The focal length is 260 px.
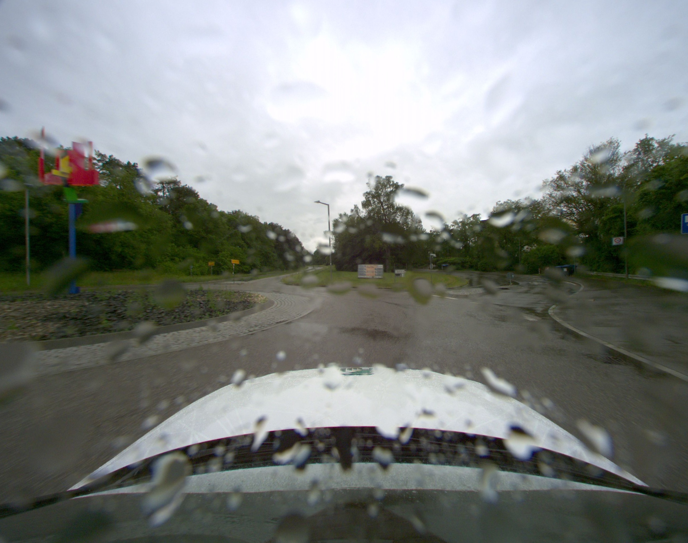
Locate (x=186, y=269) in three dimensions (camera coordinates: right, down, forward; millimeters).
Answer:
(-26280, -126, 41731)

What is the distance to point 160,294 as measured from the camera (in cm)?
1044

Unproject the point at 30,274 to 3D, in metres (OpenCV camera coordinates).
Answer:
(-29.64, 0.40, 24.01)

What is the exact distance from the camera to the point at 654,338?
5.29 meters

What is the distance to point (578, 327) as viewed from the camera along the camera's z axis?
6474 mm

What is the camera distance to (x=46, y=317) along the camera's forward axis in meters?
6.81

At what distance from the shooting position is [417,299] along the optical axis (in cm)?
1345

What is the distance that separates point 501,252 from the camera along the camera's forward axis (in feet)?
182

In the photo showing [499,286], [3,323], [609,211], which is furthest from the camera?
[609,211]

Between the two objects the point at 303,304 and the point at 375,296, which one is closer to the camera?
the point at 303,304

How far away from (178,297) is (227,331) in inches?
266

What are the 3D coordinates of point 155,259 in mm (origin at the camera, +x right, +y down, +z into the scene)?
(-29679, -1657, 39604)

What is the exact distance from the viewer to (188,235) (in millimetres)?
53025

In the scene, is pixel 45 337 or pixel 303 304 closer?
pixel 45 337

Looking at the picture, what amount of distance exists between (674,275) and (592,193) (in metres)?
14.5

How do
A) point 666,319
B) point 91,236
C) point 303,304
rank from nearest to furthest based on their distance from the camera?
point 666,319
point 303,304
point 91,236

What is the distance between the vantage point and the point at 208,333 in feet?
20.3

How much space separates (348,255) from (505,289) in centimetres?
5326

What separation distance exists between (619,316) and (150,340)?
12.3 metres

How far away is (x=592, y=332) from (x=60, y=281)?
118ft

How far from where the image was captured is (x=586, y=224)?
27.8m

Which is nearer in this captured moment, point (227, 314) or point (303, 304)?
point (227, 314)

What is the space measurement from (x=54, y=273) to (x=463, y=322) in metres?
37.8
